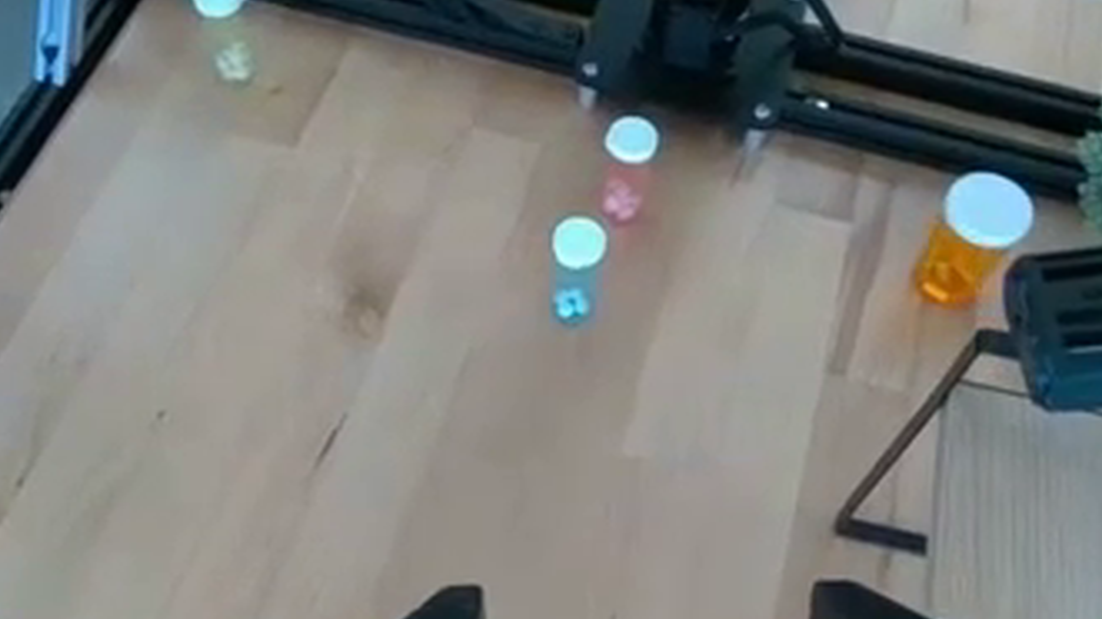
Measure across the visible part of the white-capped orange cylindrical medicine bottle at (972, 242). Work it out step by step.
True size: about 7.6 cm
Endpoints: (941, 305), (1005, 177)
Apparent size = sqrt((1005 - 941)^2 + (305 - 177)^2) = 143 px
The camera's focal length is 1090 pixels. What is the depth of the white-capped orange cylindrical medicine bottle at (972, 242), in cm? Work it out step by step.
Distance = focal length * true size / apparent size = 1090 * 7.6 / 143 = 57.9 cm
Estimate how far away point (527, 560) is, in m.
0.53
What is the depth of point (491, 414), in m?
0.57
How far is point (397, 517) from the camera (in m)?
0.54
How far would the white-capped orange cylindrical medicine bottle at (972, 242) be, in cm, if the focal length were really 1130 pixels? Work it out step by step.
Distance = focal length * true size / apparent size = 1130 * 7.6 / 143 = 60.1 cm
